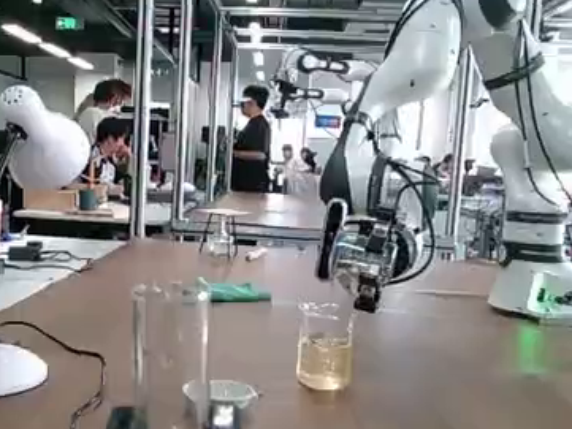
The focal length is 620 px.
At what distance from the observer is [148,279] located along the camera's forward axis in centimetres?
138.8

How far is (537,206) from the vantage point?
4.203ft

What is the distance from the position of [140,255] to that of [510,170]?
3.192 feet

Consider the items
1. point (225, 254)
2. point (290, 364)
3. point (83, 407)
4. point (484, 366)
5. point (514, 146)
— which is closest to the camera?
point (83, 407)

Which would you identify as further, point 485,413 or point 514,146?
point 514,146

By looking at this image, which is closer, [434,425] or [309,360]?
[434,425]

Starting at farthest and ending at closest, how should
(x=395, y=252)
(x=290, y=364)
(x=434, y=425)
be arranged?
(x=395, y=252) > (x=290, y=364) > (x=434, y=425)

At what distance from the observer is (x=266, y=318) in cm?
111.2

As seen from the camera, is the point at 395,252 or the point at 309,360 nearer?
the point at 309,360

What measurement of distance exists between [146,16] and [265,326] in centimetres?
134.2

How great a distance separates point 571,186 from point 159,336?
4.301 feet

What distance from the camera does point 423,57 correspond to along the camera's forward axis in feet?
3.53

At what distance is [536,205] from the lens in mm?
1282

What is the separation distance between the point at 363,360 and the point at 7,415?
51.2 centimetres

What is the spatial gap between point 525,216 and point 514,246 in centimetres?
6.5

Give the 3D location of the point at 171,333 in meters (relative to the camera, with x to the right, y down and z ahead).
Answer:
(-0.027, 0.028, 0.142)

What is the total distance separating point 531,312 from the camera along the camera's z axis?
1.26 meters

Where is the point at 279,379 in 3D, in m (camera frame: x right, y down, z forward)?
(-0.009, 0.218, 0.808)

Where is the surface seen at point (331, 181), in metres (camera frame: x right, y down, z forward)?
(0.076, -0.057, 1.089)

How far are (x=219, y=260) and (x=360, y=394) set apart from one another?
38.09 inches

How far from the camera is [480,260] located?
2.02m

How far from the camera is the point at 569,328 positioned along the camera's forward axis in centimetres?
121.9

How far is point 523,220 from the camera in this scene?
129.6 cm
